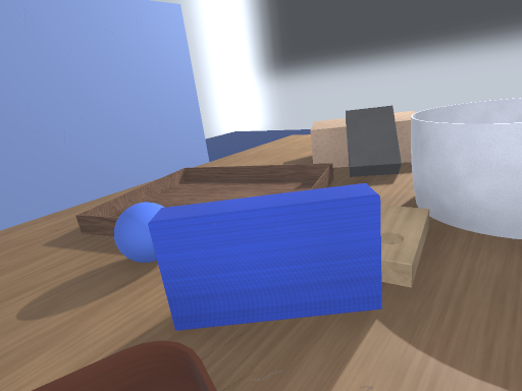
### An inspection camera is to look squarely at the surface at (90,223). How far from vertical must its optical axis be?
About 90 deg

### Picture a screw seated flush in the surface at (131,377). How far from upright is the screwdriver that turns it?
About 90 deg

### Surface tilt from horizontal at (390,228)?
About 2 deg

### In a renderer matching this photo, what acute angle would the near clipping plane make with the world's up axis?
About 18 deg

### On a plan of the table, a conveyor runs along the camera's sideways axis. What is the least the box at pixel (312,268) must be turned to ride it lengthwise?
About 0 deg

